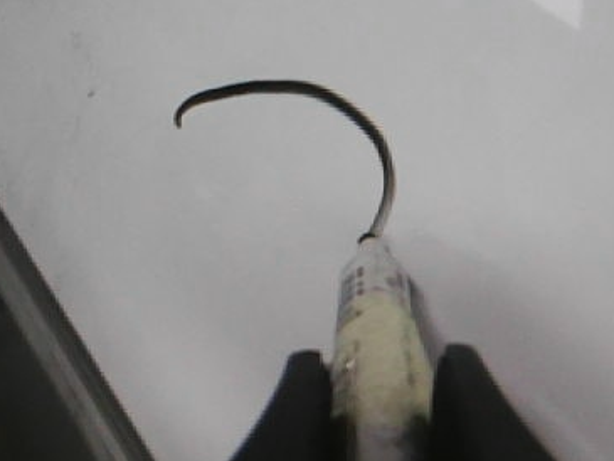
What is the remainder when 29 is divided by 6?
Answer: The remainder is 5.
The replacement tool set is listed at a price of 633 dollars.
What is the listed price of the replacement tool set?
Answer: 633 dollars
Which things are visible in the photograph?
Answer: A hooked tool, gripper fingers, a white surface and a dark edge
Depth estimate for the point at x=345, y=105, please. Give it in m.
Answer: About 0.191 metres
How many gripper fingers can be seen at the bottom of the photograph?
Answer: Two
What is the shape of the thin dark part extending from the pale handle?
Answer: Curved, like a hook
